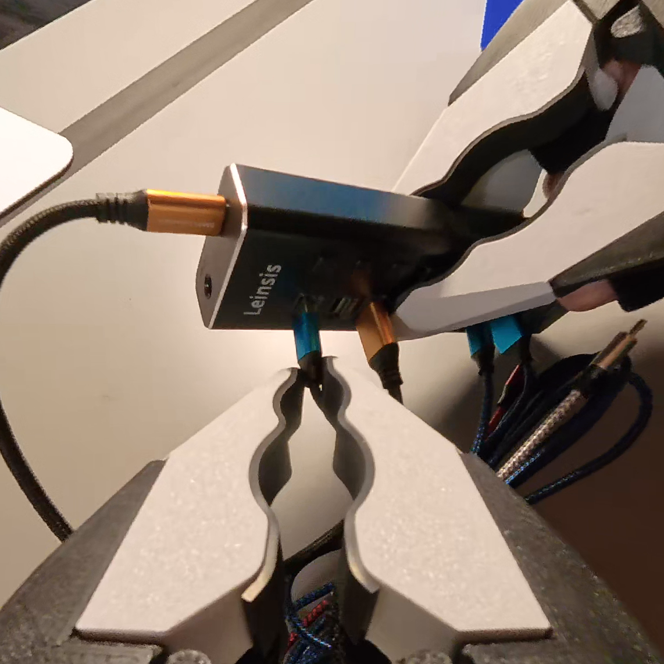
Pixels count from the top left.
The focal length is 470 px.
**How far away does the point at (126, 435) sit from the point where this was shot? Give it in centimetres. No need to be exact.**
about 21 centimetres

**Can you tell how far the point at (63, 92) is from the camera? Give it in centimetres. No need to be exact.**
about 41 centimetres

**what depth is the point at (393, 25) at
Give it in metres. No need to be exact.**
about 0.46 metres

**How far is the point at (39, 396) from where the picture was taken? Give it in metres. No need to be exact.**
about 0.23 metres

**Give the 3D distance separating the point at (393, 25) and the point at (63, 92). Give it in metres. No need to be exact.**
about 0.28 metres

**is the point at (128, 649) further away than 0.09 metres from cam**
no

